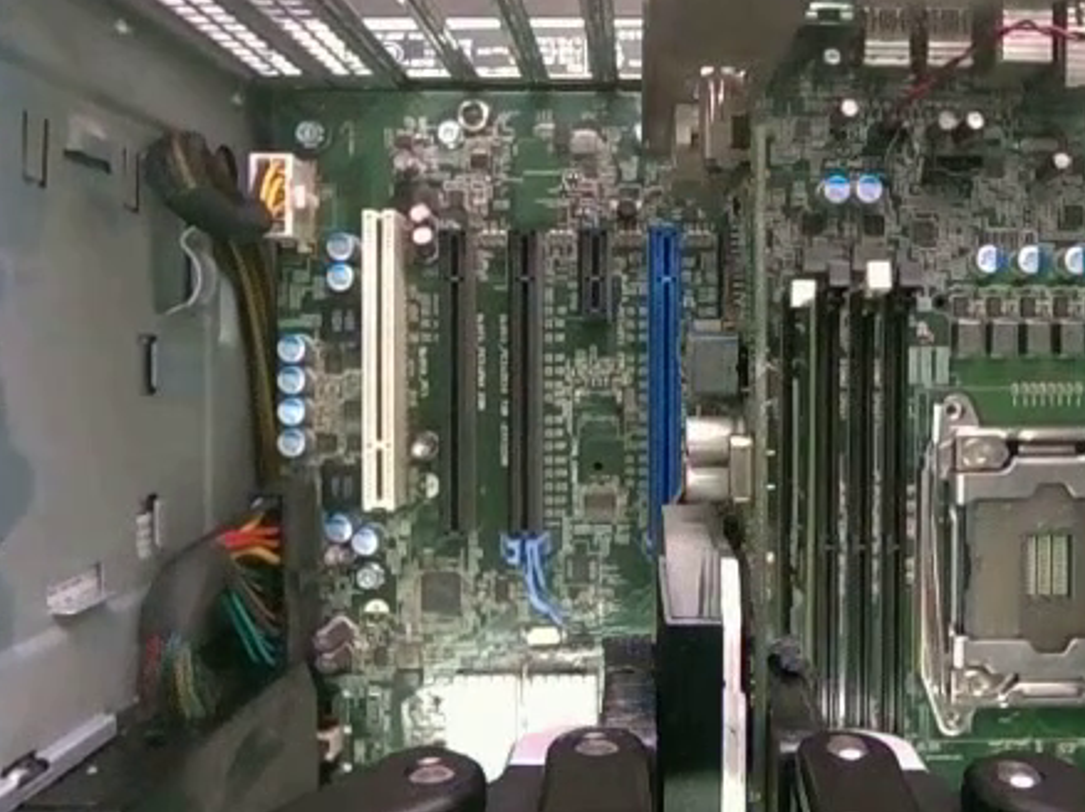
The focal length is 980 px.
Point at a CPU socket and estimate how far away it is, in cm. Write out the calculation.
Position in the image: (1044, 535)
Endpoints: (1044, 427), (1044, 706)
Size in pixels = 706 - 427 = 279 px
Physical size ~ 8.4 cm
Distance from the camera = focal length * physical size / size in pixels = 980 * 8.4 / 279 = 29.5 cm
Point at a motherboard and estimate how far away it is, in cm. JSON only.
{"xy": [999, 308], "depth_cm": 29.3}
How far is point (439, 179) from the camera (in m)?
0.291
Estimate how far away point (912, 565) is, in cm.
29.2
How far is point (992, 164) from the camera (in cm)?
29.2
